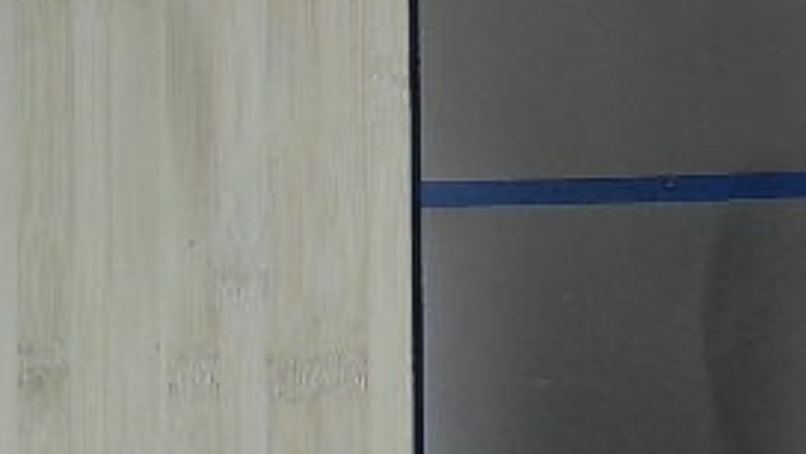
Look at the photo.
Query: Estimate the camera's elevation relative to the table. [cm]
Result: It's 53.2 cm up.
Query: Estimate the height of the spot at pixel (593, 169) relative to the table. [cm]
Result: Its height is 0.0 cm.
